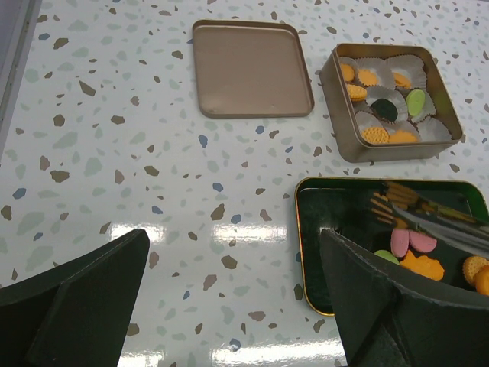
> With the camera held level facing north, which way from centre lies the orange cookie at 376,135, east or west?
east
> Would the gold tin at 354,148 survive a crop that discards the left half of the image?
yes
